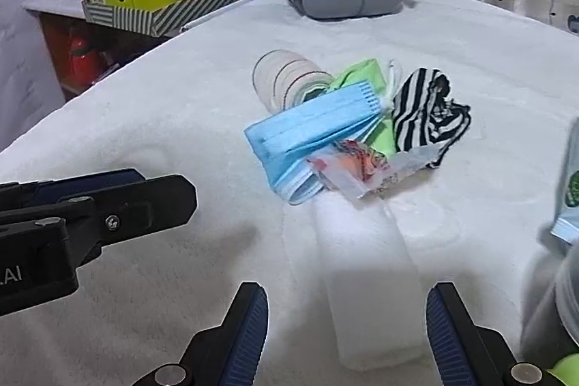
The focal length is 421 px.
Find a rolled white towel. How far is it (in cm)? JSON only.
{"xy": [367, 277], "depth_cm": 19.6}
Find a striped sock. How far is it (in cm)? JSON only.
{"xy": [428, 113], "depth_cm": 27.3}
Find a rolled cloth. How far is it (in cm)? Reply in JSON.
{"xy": [285, 76], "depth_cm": 28.0}
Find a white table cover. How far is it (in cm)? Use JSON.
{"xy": [142, 113], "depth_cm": 32.8}
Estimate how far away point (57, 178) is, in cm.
27.0
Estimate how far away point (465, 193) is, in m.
0.264
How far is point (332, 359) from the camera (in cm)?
18.4
